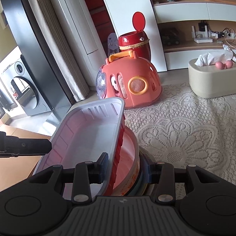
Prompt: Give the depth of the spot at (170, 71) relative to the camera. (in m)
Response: Roughly 1.464 metres.

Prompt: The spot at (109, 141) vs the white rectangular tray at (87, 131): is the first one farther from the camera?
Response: No

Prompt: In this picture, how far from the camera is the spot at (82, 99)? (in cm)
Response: Estimated at 158.1 centimetres.

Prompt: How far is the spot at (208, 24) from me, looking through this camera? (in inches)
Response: Its depth is about 47.4 inches.

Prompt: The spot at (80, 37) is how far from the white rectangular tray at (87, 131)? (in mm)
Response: 1398 millimetres or so.

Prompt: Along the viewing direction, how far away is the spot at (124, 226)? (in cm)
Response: That's 4.0 centimetres.

